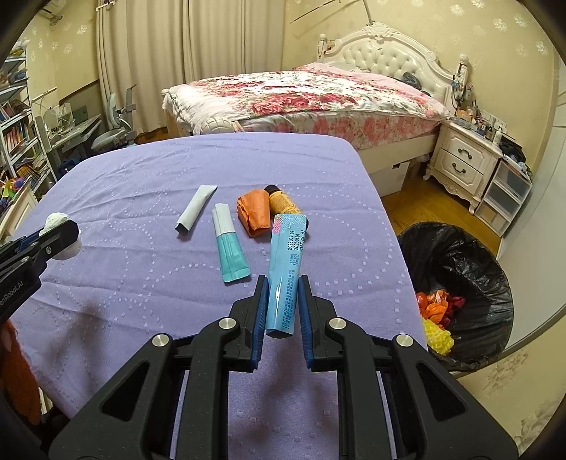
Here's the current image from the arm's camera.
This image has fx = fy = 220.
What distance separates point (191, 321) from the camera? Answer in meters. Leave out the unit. 0.148
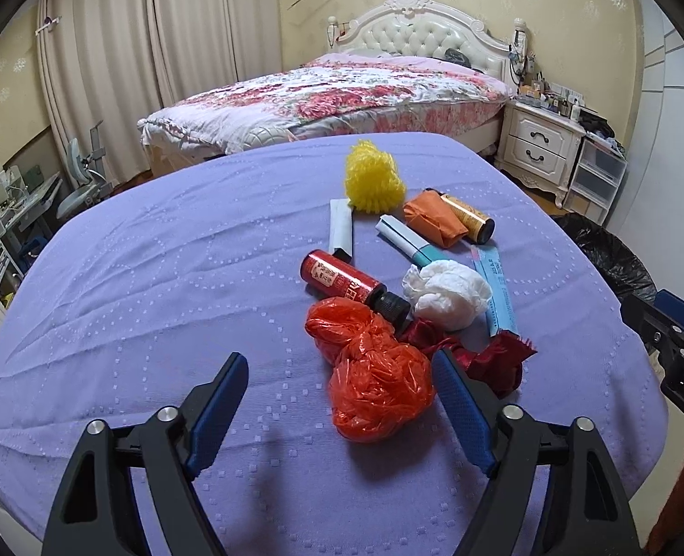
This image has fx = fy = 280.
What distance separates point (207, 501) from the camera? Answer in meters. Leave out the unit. 0.095
